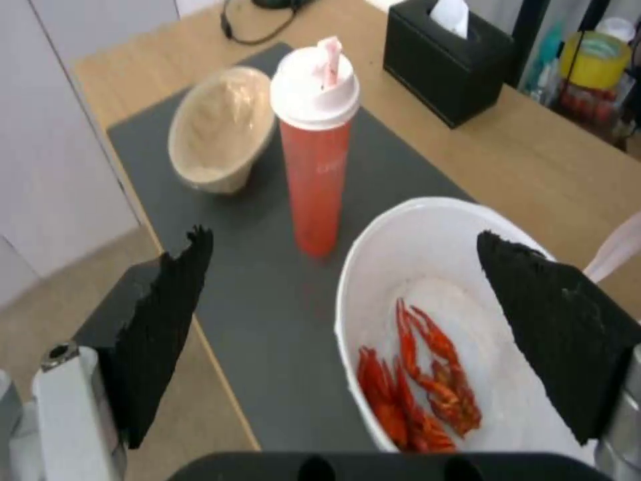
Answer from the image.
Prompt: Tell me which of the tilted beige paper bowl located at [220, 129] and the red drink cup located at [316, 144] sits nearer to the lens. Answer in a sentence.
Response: That's the red drink cup.

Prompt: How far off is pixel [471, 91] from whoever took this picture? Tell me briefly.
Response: Roughly 556 millimetres from the viewpoint.

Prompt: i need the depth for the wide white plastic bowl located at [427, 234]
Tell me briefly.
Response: Looks like 385 millimetres.

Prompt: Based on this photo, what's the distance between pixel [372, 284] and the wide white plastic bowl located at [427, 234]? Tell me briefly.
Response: Somewhere around 80 millimetres.

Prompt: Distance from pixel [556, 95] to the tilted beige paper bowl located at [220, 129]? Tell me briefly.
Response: Somewhere around 797 millimetres.

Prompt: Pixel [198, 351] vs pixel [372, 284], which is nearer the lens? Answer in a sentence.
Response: Pixel [372, 284] is closer to the camera.

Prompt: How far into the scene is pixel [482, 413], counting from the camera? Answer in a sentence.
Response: I'd say 338 millimetres.

